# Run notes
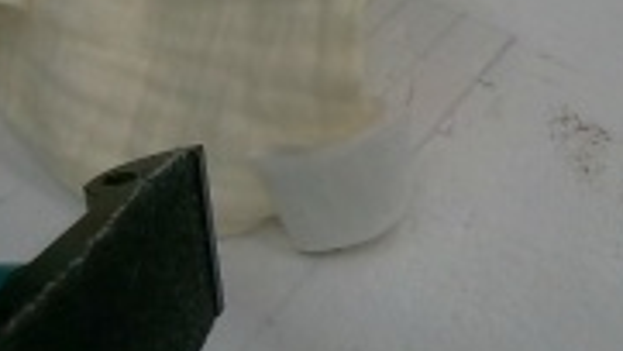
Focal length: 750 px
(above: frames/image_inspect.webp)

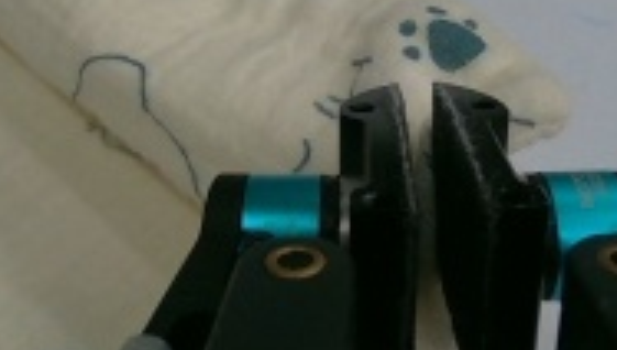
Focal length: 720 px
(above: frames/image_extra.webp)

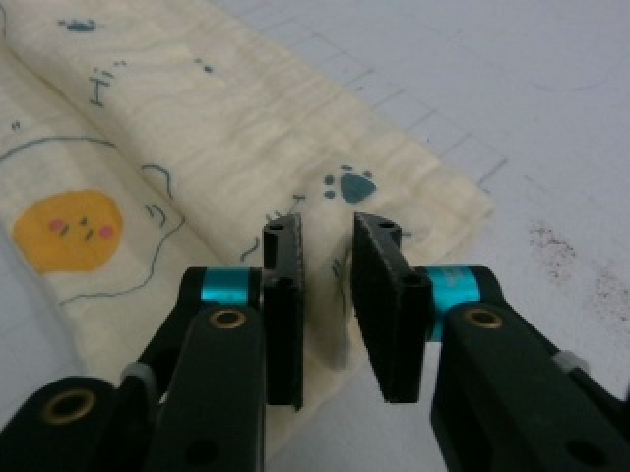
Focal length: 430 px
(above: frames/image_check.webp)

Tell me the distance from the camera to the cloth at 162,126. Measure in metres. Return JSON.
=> {"estimate_m": 0.141}
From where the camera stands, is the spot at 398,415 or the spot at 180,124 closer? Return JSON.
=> {"estimate": "spot at 398,415"}
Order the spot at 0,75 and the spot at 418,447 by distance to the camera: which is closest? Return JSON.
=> {"estimate": "spot at 418,447"}
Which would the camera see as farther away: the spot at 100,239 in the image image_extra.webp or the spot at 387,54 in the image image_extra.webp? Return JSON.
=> {"estimate": "spot at 100,239 in the image image_extra.webp"}
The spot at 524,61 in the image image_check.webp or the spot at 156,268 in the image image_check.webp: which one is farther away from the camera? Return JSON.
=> {"estimate": "spot at 524,61 in the image image_check.webp"}
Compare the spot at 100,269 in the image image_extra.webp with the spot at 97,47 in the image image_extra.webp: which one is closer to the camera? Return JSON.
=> {"estimate": "spot at 97,47 in the image image_extra.webp"}
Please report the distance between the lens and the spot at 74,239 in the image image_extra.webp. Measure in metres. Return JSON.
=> {"estimate_m": 0.163}
